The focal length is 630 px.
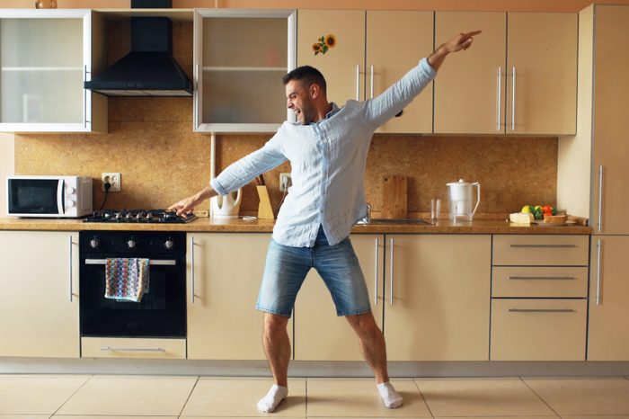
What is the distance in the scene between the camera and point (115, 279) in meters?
3.06

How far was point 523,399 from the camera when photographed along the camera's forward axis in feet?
9.46

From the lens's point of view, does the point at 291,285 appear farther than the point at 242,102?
No

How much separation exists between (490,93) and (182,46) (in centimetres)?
173

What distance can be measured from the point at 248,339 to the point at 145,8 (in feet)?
6.05

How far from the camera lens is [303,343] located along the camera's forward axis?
3123mm

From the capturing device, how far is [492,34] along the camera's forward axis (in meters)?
3.30

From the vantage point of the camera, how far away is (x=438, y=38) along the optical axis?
3299 mm

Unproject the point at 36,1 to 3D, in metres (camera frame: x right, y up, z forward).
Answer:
(-1.53, 1.15, 3.49)

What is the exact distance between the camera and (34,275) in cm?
313

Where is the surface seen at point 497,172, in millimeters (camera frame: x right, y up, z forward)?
(1061, 216, 3674)

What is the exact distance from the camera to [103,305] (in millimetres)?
3131

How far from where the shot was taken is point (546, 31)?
331cm

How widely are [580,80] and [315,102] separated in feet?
5.14

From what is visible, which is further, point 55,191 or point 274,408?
point 55,191

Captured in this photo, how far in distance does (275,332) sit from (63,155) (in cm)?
183

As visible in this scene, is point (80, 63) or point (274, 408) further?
point (80, 63)

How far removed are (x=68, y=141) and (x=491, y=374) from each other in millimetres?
2673

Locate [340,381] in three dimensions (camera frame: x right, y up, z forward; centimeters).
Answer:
(13, -84, 311)

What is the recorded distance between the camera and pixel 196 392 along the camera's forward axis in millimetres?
2945

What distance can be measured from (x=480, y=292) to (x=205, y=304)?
1353 mm
